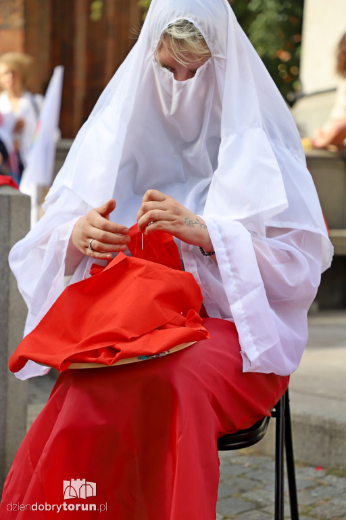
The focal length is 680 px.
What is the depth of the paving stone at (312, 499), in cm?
300.4
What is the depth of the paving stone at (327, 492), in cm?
306.2
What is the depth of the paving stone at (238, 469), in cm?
338.7
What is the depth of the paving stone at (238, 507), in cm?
295.7
